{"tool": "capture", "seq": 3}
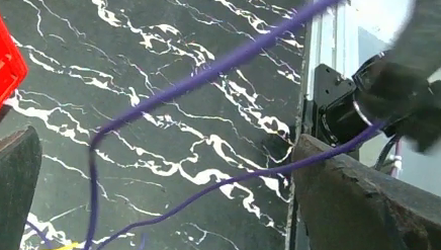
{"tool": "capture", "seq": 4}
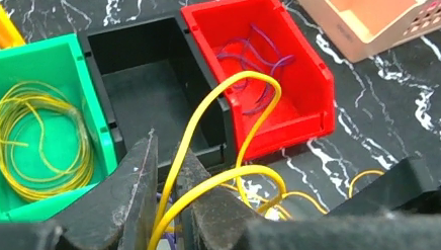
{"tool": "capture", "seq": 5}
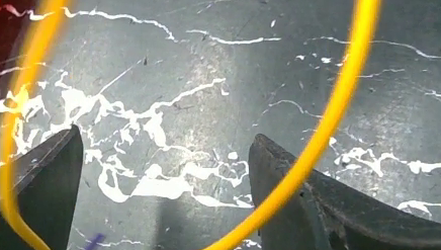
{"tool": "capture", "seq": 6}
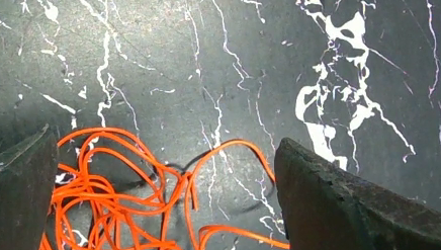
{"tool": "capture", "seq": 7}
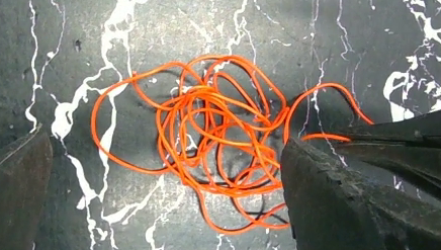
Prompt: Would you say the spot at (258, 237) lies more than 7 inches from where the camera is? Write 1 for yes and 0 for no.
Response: 1

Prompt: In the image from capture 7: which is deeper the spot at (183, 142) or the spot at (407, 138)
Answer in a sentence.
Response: The farther one is the spot at (183, 142).

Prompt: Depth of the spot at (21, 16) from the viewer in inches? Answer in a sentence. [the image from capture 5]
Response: I'd estimate 10.5 inches.

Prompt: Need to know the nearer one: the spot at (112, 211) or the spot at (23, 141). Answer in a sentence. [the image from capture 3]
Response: The nearer one is the spot at (23, 141).

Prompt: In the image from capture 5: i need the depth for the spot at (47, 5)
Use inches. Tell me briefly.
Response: About 10.5 inches from the camera.

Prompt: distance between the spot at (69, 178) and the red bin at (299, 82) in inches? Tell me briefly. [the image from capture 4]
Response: Approximately 11.0 inches.

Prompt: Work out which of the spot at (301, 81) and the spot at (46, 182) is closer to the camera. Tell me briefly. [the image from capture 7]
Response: The spot at (46, 182), it seems.

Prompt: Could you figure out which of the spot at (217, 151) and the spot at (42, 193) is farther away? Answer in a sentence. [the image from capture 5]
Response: The farther one is the spot at (217, 151).

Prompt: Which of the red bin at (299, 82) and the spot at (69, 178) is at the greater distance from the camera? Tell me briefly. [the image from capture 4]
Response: The red bin at (299, 82), by depth.

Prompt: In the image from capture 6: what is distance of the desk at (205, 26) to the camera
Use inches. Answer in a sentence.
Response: It's about 9.1 inches away.

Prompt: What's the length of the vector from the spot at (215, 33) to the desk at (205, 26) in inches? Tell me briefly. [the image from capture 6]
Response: Estimated: 0.3 inches.

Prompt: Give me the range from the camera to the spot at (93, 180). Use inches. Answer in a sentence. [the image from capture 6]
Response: The spot at (93, 180) sits about 8.5 inches away.

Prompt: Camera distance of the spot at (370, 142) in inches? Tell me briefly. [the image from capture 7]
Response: Close to 9.3 inches.

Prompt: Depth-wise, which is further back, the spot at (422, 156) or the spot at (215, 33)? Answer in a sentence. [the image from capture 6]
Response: The spot at (422, 156) is deeper.

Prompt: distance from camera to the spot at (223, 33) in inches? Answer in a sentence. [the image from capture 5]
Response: The spot at (223, 33) sits about 10.0 inches away.

